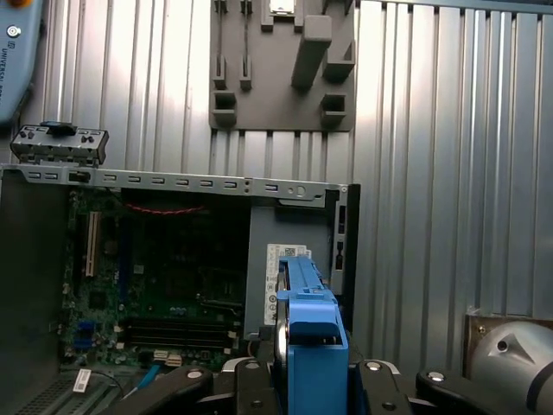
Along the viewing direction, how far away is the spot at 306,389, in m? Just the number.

0.111

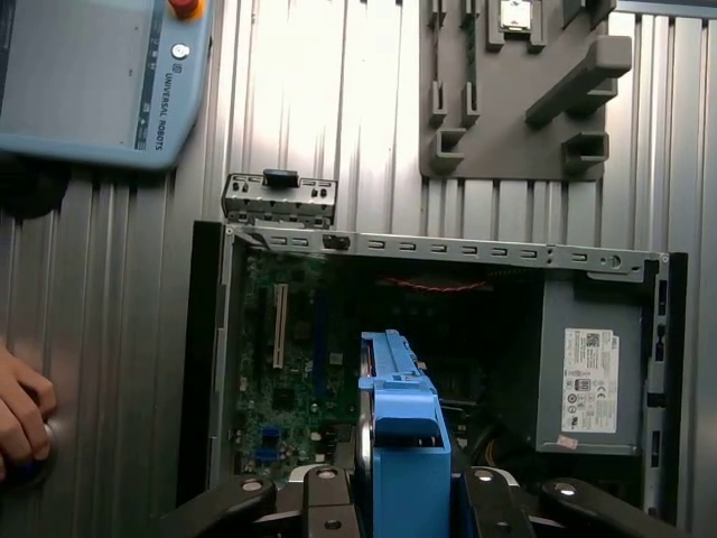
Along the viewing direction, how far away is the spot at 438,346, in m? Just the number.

0.466

